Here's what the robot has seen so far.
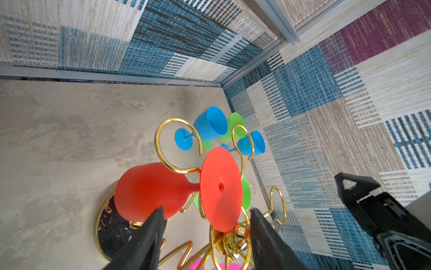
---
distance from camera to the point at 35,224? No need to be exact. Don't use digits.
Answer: Twenty-six centimetres.
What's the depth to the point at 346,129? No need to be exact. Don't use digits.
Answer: Fifty-seven centimetres.
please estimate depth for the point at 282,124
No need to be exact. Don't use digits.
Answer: Seventy-two centimetres.
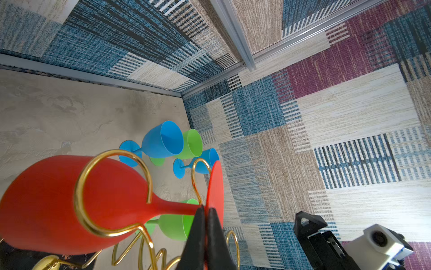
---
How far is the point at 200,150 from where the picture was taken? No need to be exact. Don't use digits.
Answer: Forty-nine centimetres.
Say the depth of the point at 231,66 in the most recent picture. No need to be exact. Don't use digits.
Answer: Seventy-one centimetres.
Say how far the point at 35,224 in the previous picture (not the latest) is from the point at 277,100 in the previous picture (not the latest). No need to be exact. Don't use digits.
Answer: Eighty-three centimetres.
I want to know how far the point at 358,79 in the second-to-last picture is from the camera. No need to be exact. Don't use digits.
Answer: Fifty-three centimetres.
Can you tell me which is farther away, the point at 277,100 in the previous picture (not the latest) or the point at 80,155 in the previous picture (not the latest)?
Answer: The point at 277,100 in the previous picture (not the latest).
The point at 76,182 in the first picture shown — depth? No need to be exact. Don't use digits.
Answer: Thirty-one centimetres.
